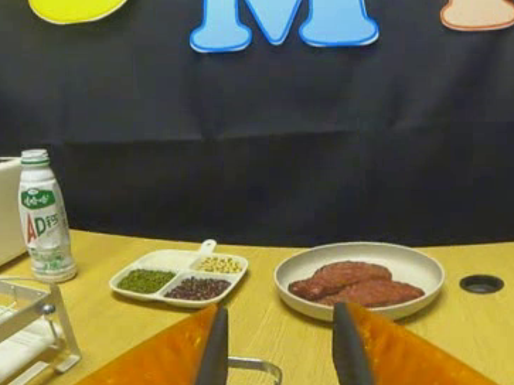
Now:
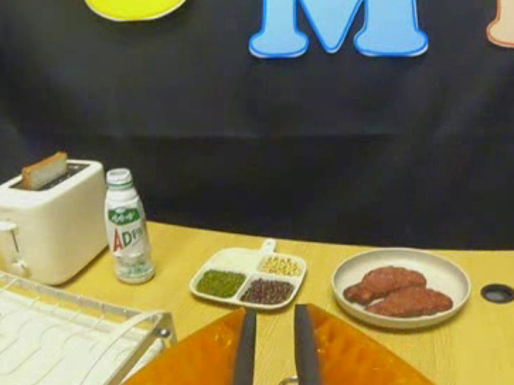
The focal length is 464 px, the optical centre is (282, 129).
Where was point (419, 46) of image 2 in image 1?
[369, 34]
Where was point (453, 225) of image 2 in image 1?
[425, 222]
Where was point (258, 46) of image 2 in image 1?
[199, 40]
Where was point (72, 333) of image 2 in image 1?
out of view
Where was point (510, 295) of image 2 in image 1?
[496, 285]
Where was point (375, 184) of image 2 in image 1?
[333, 186]
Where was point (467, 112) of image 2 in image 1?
[428, 101]
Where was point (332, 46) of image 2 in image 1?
[276, 37]
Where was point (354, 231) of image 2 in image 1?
[314, 233]
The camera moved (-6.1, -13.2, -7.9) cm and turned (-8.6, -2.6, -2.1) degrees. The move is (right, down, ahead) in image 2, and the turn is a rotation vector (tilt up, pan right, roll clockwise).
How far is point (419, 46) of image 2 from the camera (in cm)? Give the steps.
In image 1: (369, 34)
Lens distortion: too large to triangulate
Estimated depth ~ 86.4 cm
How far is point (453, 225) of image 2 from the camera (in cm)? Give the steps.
In image 1: (425, 222)
Lens distortion: too large to triangulate
Estimated depth ~ 93.2 cm
